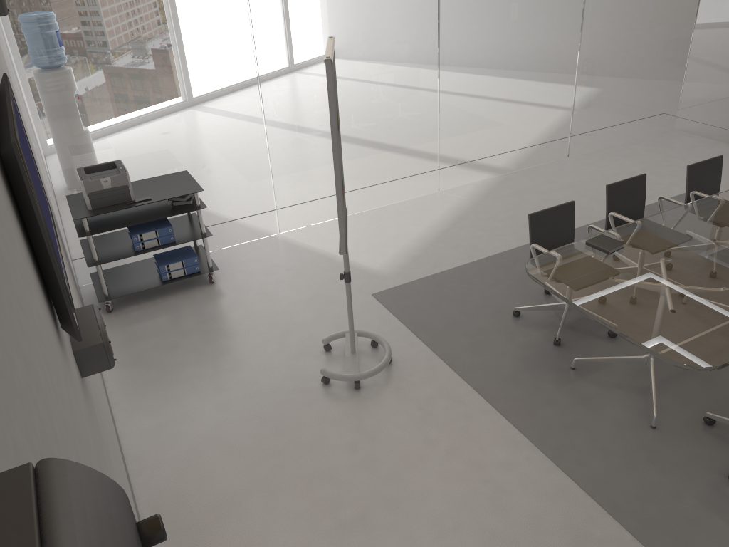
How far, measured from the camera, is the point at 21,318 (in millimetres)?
1108

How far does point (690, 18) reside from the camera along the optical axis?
7.67 m

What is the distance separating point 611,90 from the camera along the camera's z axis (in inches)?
297

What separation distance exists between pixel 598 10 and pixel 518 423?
5224mm

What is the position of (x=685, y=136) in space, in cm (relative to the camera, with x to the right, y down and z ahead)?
(413, -176, 811)

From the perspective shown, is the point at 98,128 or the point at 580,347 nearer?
the point at 580,347

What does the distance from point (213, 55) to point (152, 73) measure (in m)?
0.52

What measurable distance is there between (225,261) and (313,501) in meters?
2.96

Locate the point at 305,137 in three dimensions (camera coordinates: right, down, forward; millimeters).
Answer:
(-553, -1276, 5941)

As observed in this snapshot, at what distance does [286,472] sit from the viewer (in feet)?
11.6

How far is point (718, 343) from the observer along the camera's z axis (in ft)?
10.4

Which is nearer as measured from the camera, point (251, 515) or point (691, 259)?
point (251, 515)

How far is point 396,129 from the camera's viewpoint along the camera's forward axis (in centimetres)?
637

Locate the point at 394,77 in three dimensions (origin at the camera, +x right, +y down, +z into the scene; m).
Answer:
(0.29, -1.90, 6.11)

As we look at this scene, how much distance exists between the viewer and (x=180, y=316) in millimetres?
5007

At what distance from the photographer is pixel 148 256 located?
570 cm

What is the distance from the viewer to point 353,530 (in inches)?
125

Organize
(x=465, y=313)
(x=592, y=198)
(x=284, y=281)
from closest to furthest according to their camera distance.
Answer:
(x=465, y=313), (x=284, y=281), (x=592, y=198)

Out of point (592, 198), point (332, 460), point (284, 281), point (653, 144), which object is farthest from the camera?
point (653, 144)

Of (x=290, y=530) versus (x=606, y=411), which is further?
(x=606, y=411)

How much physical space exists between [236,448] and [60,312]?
6.93 feet

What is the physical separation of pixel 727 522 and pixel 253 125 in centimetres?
455

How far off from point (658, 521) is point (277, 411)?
2.20 metres
